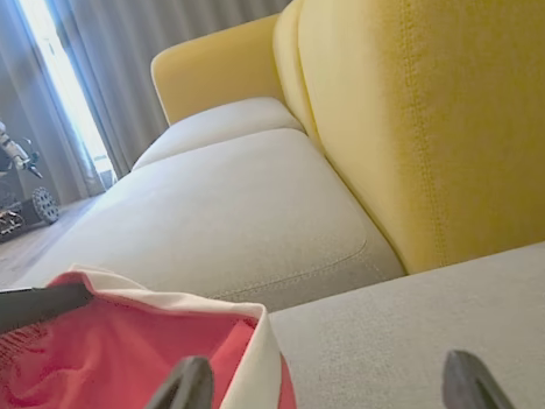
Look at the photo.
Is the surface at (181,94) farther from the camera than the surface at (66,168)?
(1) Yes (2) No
2
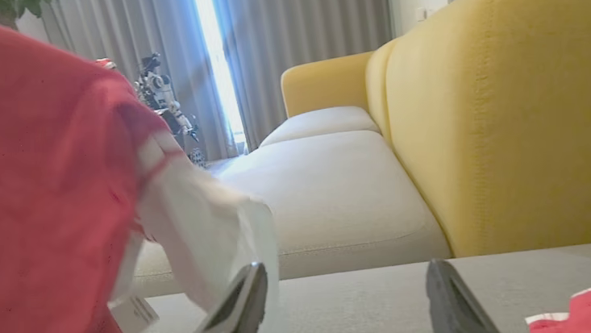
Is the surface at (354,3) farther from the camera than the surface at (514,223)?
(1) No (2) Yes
2
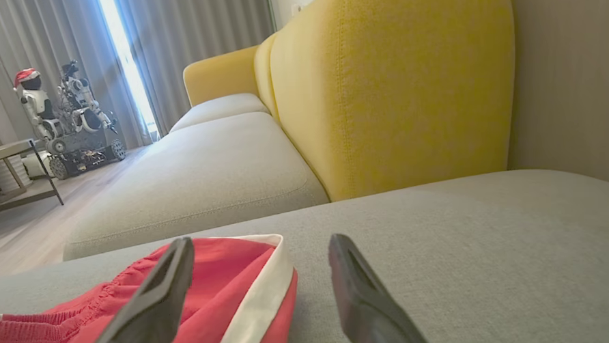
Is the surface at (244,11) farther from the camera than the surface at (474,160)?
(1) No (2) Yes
2
